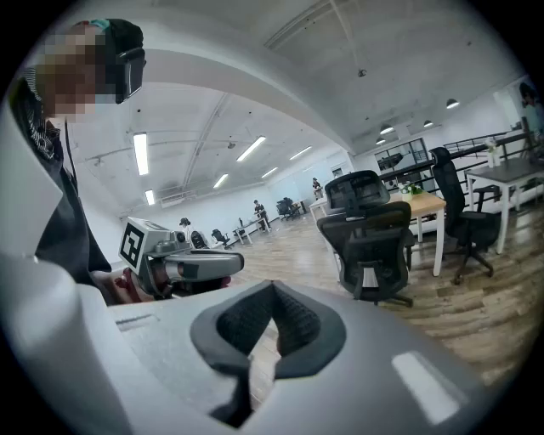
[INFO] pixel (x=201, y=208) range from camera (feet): 18.0
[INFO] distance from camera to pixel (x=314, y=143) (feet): 20.0
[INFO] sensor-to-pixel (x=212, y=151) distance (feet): 13.2
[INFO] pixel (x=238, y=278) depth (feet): 9.0
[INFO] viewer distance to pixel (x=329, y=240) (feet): 2.7
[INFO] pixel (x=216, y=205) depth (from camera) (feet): 19.2
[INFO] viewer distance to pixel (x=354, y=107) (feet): 10.3
